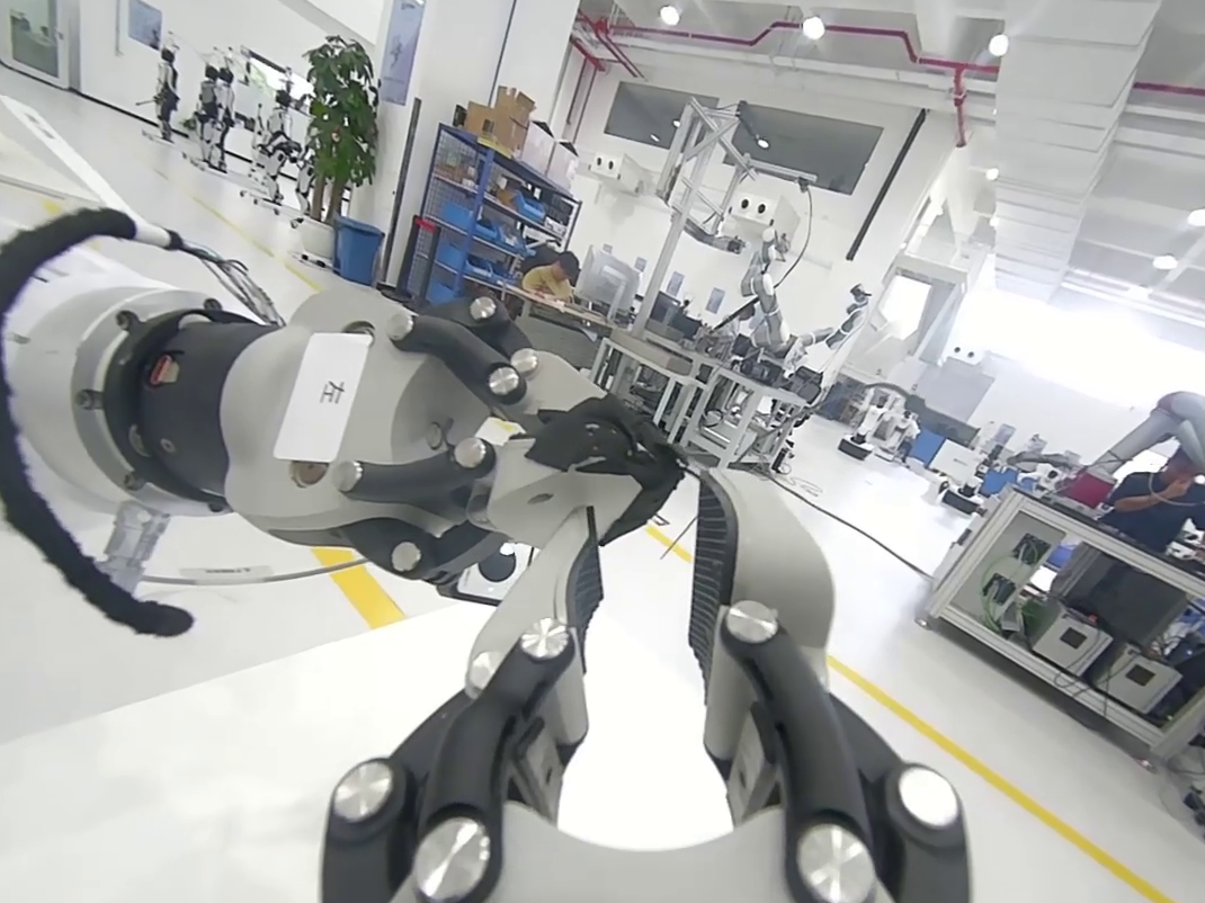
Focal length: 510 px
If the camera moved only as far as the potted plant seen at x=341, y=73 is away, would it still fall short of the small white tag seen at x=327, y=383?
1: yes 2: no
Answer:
2
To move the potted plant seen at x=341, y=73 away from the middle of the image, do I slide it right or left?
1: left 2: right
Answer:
1
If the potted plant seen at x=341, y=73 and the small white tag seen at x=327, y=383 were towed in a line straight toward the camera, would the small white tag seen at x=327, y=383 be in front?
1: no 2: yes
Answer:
2
